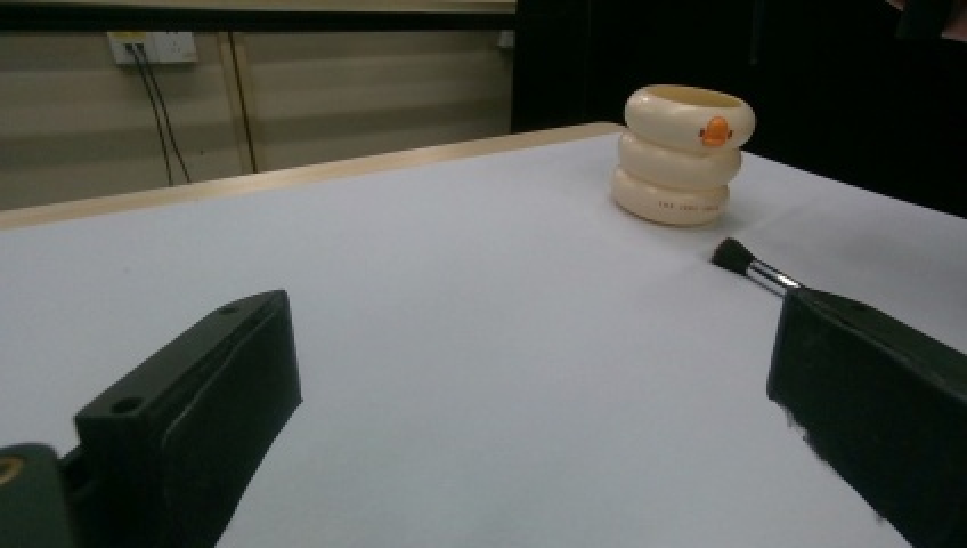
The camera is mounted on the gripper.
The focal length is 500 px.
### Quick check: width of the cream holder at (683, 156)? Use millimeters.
97 millimeters

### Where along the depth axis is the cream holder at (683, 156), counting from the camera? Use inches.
15 inches

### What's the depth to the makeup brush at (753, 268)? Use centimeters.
35 centimeters

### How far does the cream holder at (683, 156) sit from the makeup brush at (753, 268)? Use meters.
0.10 meters

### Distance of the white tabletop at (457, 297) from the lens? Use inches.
12 inches

